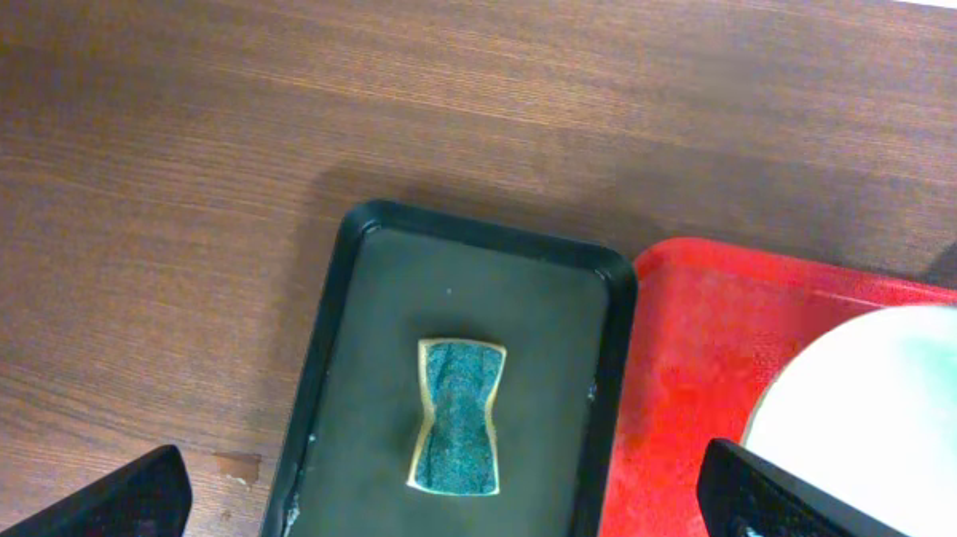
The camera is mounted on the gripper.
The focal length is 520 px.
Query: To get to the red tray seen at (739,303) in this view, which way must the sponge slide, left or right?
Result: Right
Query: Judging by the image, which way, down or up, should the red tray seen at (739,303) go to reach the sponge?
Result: Down
